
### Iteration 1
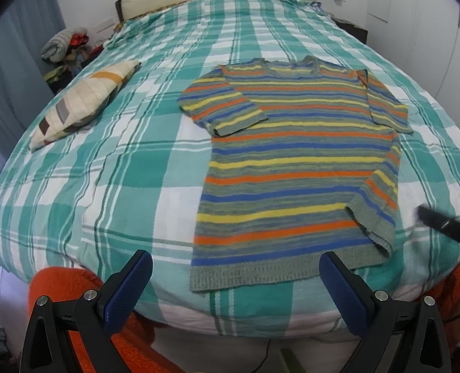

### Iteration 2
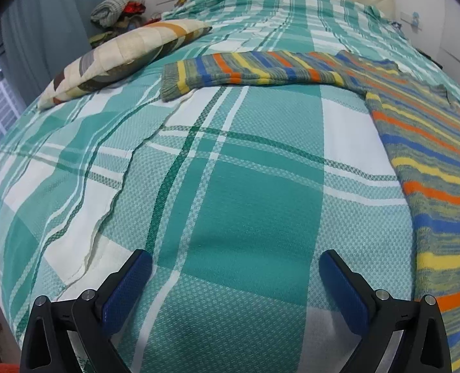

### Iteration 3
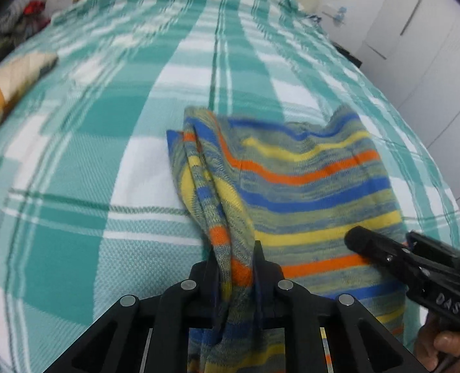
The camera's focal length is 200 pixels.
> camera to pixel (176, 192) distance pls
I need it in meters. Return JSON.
{"estimate_m": 0.157}
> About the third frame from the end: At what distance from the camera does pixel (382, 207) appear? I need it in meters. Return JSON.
{"estimate_m": 0.221}
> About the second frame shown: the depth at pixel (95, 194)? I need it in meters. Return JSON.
{"estimate_m": 0.118}
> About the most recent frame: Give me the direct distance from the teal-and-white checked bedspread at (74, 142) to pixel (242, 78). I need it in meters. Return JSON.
{"estimate_m": 0.254}
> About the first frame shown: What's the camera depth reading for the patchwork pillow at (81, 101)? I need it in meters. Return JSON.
{"estimate_m": 0.404}
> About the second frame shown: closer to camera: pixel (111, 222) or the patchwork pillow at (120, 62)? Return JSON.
{"estimate": "pixel (111, 222)"}
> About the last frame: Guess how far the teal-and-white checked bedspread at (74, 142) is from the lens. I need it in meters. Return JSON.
{"estimate_m": 0.156}
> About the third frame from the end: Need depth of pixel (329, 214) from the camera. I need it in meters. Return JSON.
{"estimate_m": 0.228}
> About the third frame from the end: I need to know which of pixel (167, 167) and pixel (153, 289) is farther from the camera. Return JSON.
{"estimate": "pixel (167, 167)"}
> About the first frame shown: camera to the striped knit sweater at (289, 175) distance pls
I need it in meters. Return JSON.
{"estimate_m": 0.265}
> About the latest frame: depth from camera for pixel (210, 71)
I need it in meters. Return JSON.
{"estimate_m": 0.280}
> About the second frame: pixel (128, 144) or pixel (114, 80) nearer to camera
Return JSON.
{"estimate": "pixel (128, 144)"}
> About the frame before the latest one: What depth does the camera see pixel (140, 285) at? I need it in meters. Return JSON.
{"estimate_m": 0.080}
